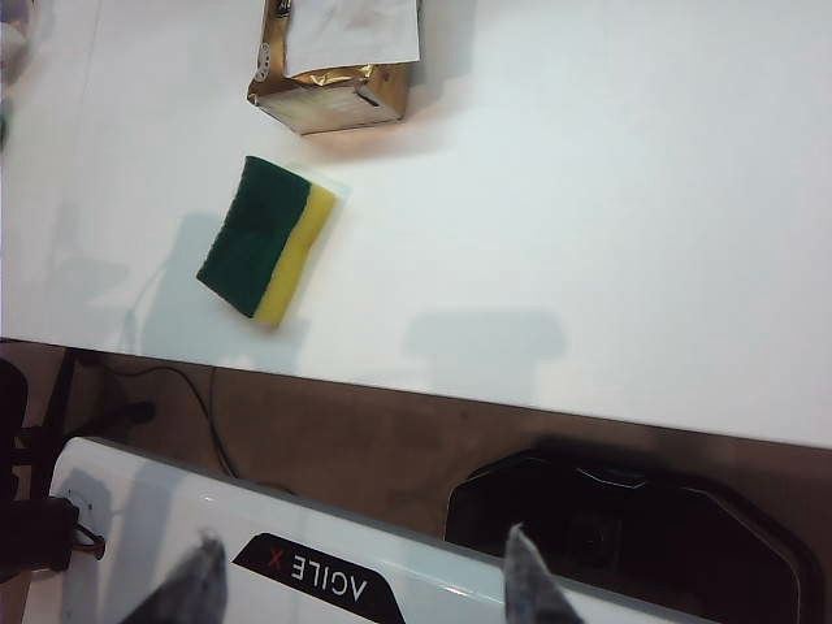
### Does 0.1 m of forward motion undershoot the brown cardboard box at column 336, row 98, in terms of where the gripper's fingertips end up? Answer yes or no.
yes

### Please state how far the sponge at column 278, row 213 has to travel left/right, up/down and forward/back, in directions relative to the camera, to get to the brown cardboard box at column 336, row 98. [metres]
0.044 m to the right, 0.068 m up, 0.032 m back

